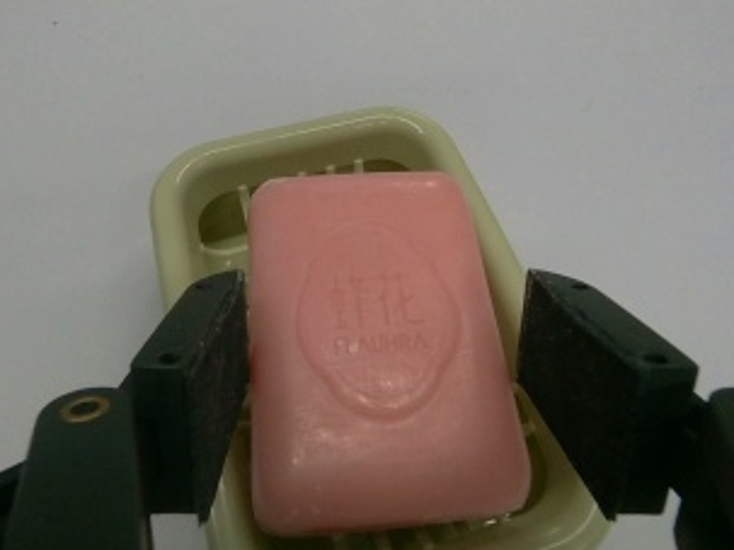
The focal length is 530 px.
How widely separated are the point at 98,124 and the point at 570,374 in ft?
0.582

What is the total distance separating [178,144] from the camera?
0.182 meters

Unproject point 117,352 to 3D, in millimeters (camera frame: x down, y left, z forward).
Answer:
(22, 72, 146)

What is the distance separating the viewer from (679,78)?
0.696ft

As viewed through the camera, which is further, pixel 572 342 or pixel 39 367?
pixel 39 367

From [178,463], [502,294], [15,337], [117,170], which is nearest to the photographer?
[178,463]

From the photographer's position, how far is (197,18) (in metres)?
0.212

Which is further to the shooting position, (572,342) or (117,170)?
(117,170)

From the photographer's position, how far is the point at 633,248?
175mm

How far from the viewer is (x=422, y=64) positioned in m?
0.207

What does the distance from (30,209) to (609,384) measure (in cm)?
17.4

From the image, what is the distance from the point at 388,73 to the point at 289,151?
77 millimetres

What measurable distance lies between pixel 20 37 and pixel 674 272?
0.838 ft

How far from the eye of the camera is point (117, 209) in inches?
6.61

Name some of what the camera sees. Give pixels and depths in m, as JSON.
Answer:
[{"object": "pale yellow-green soap dish", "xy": [178, 195], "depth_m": 0.134}]

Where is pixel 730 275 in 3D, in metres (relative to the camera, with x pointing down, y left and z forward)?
(0.000, -0.114, 0.173)

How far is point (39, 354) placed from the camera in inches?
5.67

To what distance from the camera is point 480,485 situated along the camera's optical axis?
0.247 ft
